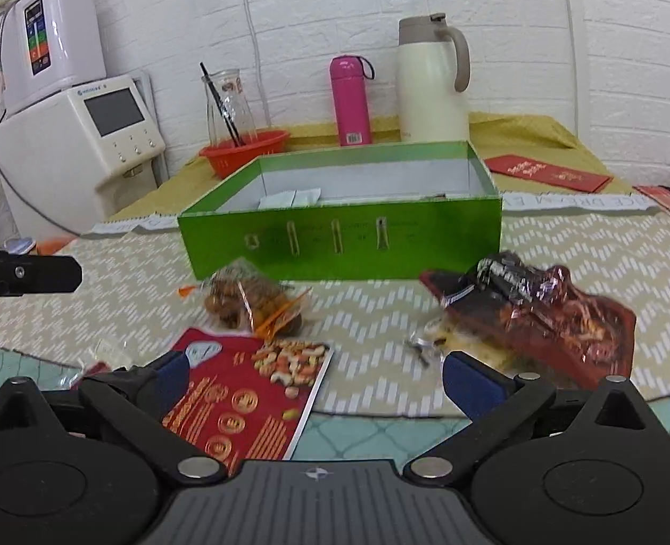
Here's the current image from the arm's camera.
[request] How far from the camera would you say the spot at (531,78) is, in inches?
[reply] 25.8 in.
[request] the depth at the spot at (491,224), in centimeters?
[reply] 28.3 cm.
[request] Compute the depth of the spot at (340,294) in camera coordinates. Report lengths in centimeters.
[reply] 32.0 cm.
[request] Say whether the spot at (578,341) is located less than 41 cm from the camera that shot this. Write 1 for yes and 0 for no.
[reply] 1
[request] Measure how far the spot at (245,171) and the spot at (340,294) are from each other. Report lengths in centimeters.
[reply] 24.0 cm.
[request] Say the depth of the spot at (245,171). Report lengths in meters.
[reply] 0.475 m.
